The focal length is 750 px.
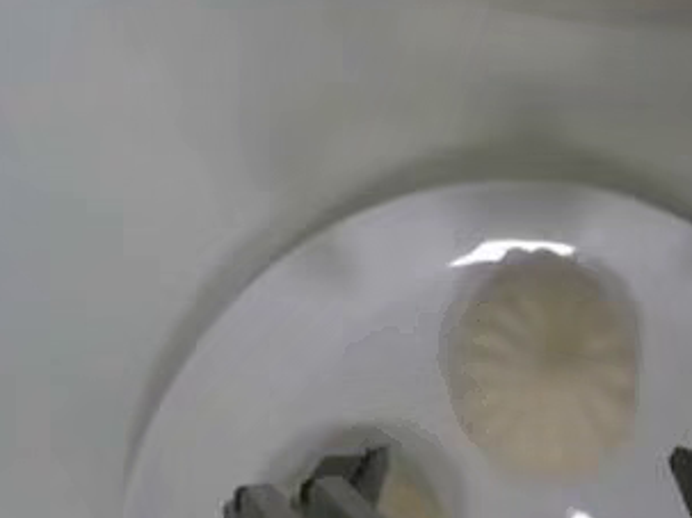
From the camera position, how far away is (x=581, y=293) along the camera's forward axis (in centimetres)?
30.8

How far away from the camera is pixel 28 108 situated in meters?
0.352

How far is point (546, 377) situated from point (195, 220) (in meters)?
0.165

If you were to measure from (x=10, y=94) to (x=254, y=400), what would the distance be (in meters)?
0.169

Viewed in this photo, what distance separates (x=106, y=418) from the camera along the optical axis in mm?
332

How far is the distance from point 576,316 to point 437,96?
115mm

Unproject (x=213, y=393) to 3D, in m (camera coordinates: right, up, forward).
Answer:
(-0.051, -0.054, 0.311)

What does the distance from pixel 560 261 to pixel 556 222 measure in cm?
1.7

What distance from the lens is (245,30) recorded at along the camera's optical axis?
0.347 meters

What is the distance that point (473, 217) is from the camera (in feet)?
1.007

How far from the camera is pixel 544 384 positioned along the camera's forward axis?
1.015ft

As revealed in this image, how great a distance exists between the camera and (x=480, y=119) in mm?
331

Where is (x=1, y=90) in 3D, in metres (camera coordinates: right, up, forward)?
(-0.143, 0.071, 0.355)

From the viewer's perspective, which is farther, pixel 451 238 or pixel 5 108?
pixel 5 108

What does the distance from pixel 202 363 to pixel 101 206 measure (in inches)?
3.36

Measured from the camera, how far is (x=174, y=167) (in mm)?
342

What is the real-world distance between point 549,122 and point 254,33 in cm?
13.6

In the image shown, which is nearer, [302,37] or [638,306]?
[638,306]

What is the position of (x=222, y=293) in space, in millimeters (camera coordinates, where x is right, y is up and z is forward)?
(-50, -15, 334)

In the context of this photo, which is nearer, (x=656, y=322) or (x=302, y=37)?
(x=656, y=322)

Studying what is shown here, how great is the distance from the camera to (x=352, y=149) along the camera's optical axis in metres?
0.335
